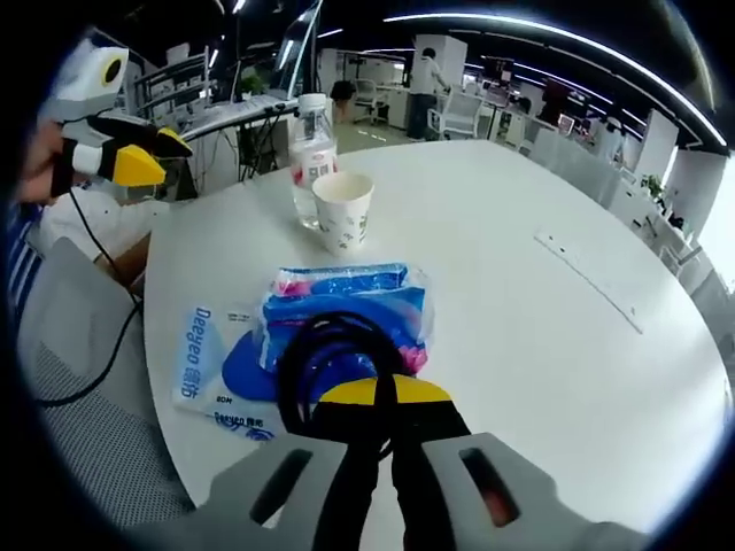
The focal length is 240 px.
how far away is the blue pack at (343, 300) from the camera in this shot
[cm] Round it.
19 cm

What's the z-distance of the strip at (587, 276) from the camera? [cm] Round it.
30 cm

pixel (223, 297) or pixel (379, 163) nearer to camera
pixel (223, 297)

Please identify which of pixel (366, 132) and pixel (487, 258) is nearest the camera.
pixel (487, 258)

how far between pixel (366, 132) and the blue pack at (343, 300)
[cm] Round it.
395 cm

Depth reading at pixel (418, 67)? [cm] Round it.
270 cm

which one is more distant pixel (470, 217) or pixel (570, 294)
pixel (470, 217)

